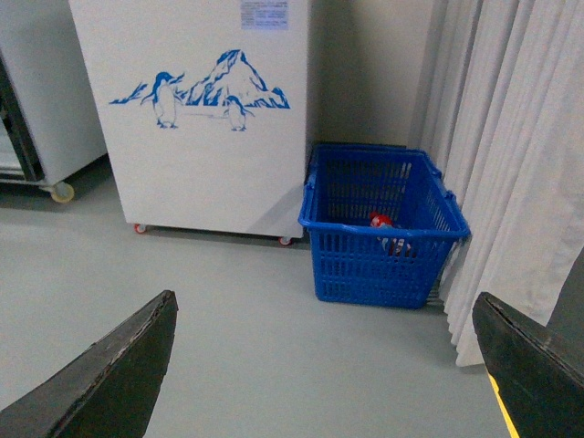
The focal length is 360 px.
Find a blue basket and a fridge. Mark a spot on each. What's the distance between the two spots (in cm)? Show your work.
Blue basket: at (366, 265), depth ≈ 81.6 cm
Fridge: at (203, 84), depth ≈ 81.8 cm
Gap across the image ≈ 54.8 cm
Depth gap = 81.8 − 81.6 = 0.2 cm
Straight-line distance = √(gap across the image² + depth gap²) = √(54.8² + 0.2²) = 54.8 cm
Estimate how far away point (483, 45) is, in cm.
66.8
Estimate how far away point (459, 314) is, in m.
0.75
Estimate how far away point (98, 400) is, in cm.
6.7
